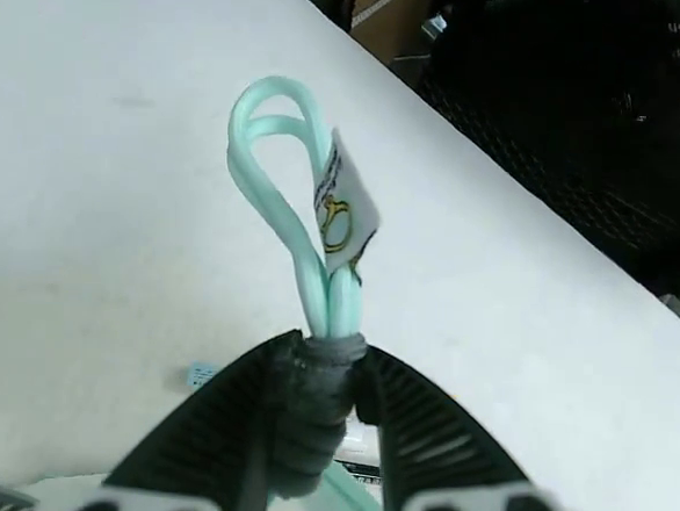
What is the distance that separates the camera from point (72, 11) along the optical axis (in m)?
0.422

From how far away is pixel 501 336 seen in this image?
399 millimetres

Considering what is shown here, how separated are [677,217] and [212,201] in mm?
497

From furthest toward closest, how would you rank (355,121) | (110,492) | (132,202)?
1. (355,121)
2. (132,202)
3. (110,492)

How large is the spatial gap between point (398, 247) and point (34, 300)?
24.9 cm

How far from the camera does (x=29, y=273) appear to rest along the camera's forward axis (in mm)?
330

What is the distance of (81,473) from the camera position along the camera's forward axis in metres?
0.292

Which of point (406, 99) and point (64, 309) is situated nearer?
point (64, 309)

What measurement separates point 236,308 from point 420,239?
6.14 inches

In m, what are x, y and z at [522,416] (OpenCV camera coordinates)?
(0.132, 0.116, 0.374)

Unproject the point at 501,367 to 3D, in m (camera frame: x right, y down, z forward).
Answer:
(0.121, 0.084, 0.387)

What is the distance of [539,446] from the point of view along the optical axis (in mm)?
368

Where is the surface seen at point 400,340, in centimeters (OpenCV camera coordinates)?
(4.4, 6.2, 37.5)

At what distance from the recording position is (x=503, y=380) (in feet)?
1.255

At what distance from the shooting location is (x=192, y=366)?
1.077ft

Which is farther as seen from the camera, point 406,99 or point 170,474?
point 406,99

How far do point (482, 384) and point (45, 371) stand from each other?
0.284m

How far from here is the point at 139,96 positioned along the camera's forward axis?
406 mm

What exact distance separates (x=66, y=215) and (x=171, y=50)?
6.50 inches

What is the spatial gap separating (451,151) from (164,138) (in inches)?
9.44

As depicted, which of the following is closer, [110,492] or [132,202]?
[110,492]

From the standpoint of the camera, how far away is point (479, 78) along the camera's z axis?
59.9 cm

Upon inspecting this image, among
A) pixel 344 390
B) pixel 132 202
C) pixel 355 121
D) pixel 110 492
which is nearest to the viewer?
pixel 110 492
